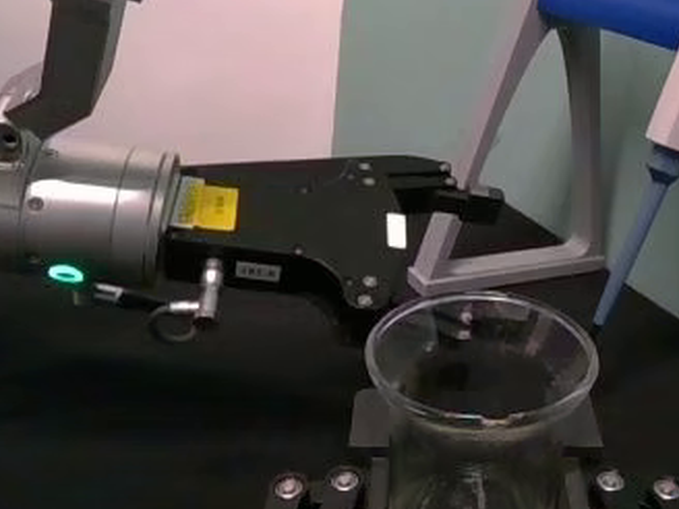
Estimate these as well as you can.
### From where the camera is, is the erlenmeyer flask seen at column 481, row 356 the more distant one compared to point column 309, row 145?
No

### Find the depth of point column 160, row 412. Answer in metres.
0.433 m

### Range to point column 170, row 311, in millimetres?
321 mm

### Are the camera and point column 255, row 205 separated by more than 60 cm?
No

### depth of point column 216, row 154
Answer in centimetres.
108.4 cm

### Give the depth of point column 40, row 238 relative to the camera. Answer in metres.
0.320 m

